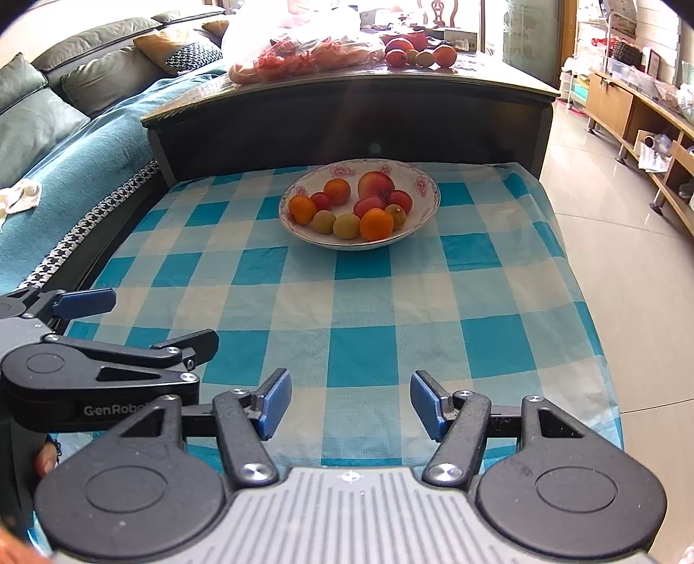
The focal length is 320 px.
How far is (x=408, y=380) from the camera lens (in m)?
0.228

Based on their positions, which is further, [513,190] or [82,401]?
[513,190]

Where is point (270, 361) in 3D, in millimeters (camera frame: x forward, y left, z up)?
(253, 65, -48)

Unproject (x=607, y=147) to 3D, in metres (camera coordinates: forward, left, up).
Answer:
(1.092, -1.288, 0.769)

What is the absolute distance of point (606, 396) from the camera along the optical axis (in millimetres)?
177

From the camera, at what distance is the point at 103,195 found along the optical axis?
367 mm

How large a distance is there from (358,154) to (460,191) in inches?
6.08

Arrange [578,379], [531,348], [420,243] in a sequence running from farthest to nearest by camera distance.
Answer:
[420,243], [531,348], [578,379]

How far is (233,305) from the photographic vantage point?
294 mm

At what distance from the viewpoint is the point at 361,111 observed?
0.370 metres

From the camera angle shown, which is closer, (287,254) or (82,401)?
(82,401)

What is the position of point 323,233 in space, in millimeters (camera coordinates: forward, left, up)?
(332, 28, 71)

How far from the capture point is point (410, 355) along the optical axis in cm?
24.1

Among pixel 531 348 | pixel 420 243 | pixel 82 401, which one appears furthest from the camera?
pixel 420 243

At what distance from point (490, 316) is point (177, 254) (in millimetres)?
349

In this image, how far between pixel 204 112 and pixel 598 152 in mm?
1594

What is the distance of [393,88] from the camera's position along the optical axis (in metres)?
0.335

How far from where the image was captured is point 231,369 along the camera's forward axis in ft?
0.821

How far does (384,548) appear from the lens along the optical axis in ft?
0.124

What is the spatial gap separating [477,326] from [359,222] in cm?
15.0

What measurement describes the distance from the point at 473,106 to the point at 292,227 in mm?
281

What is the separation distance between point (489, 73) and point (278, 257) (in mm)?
380
